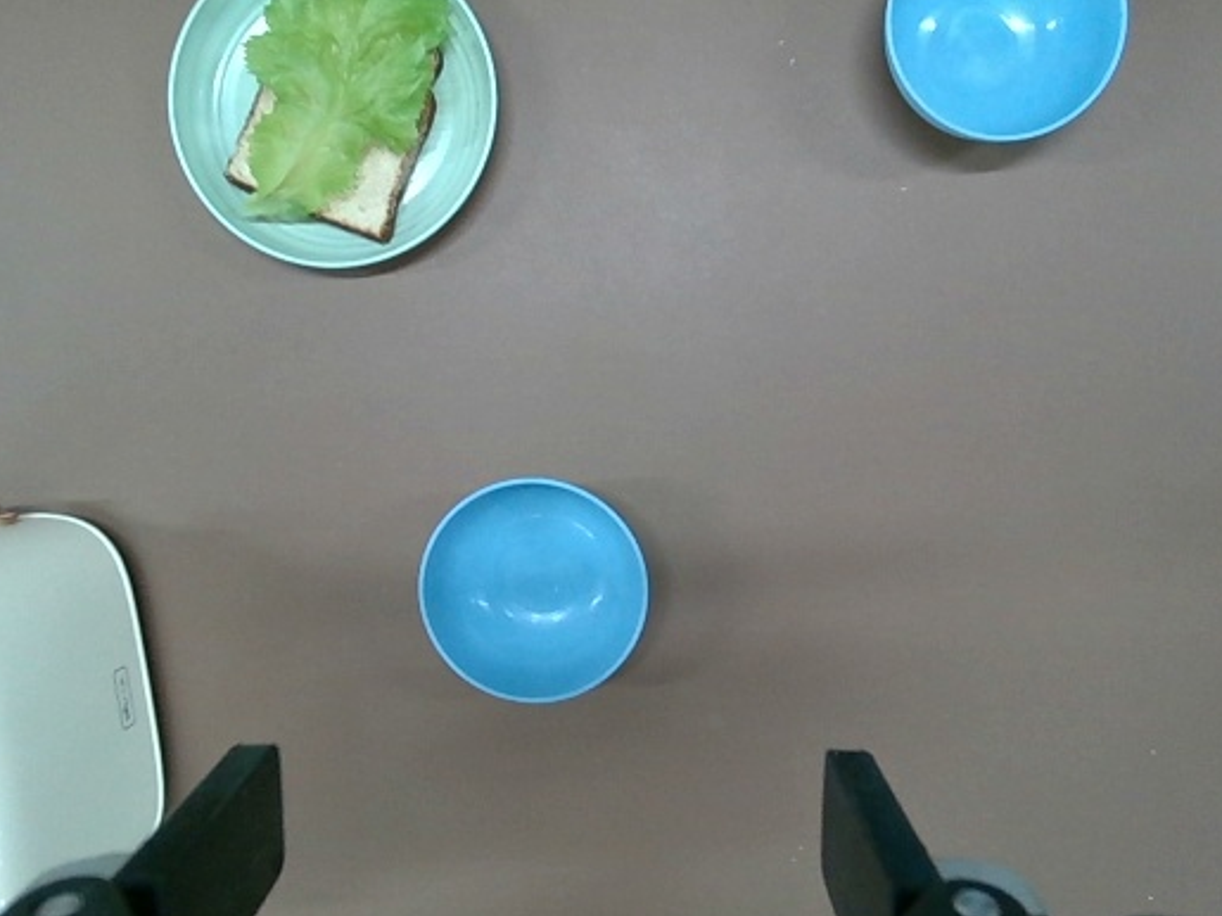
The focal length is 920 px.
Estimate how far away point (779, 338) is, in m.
0.576
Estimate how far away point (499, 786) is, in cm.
60.3
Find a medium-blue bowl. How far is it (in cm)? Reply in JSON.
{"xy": [1004, 3], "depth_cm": 54.8}
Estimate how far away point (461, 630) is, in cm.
56.1
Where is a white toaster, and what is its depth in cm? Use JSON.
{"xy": [3, 732], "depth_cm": 45.7}
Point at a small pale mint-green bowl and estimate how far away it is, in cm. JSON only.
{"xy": [214, 86], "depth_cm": 55.9}
